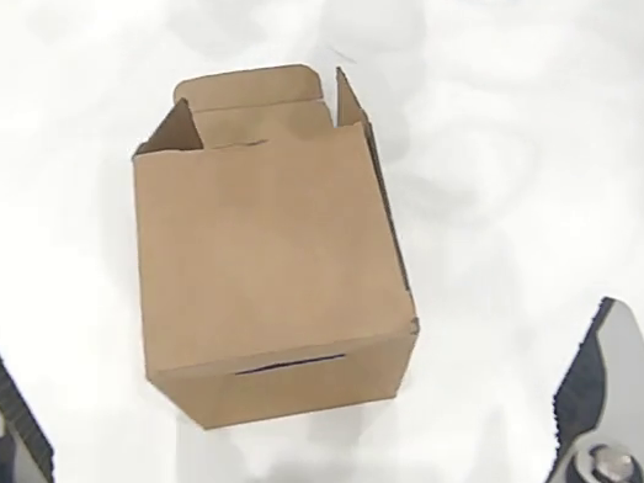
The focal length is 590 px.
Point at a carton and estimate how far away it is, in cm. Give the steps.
Position in the image: (275, 269)
Opposite edges: (138, 264), (393, 222)
Size in pixels = √((393 − 138)² + (264 − 222)²) = 258 px
Real size ≈ 8.1 cm
Distance = focal length × real size / size in pixels = 590 × 8.1 / 258 = 18.5 cm
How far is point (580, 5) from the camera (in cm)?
33.8
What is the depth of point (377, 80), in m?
0.317
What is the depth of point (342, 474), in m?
0.231
